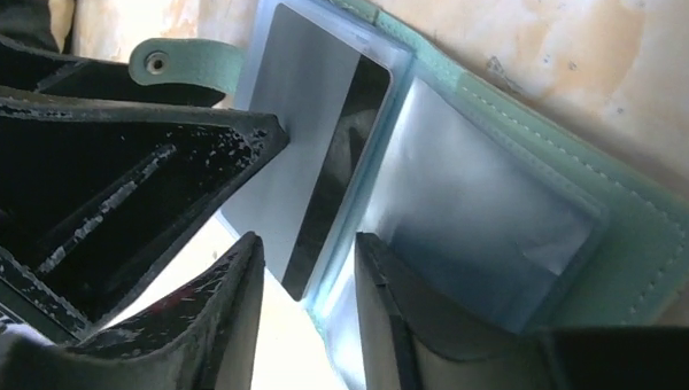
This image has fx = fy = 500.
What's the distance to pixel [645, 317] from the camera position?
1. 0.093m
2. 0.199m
1. 0.093m
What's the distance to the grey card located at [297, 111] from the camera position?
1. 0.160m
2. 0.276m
1. 0.160m
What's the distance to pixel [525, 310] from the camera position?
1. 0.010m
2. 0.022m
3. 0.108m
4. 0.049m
3. 0.108m
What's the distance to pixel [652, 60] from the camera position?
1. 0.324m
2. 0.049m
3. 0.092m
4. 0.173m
3. 0.092m
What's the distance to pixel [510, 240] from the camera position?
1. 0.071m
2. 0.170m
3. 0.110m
3. 0.110m
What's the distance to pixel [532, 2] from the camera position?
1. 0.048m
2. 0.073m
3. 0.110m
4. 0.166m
3. 0.110m
